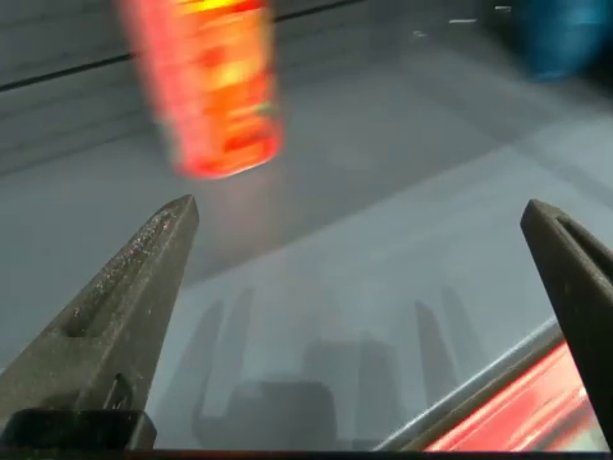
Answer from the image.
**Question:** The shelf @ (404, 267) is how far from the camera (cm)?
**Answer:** 20.8 centimetres

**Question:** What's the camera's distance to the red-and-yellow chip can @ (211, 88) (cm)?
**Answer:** 23.6 centimetres

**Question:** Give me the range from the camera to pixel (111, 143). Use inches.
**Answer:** 11.3 inches

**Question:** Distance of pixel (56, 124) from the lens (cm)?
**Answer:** 26.1 centimetres

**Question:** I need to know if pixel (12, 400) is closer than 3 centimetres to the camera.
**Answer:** no

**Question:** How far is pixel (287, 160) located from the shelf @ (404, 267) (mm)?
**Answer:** 108 millimetres

